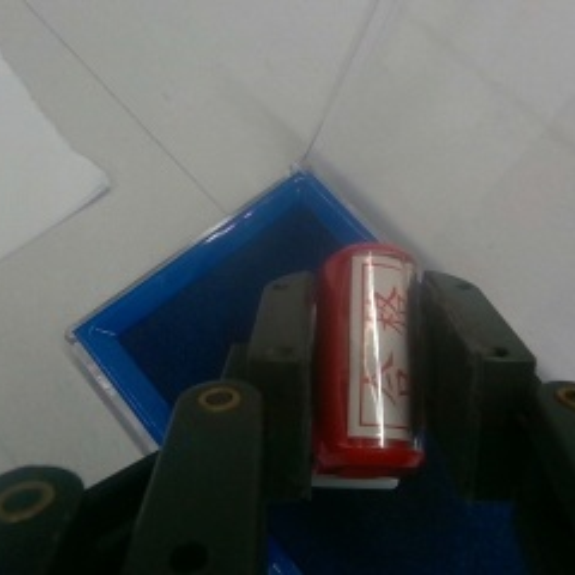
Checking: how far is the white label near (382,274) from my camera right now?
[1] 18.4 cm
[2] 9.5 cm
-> [2]
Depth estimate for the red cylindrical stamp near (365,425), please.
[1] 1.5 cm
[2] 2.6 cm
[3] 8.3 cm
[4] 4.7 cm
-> [3]
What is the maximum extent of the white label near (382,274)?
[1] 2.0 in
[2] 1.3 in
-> [2]
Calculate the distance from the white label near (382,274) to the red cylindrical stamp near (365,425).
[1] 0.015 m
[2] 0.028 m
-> [2]
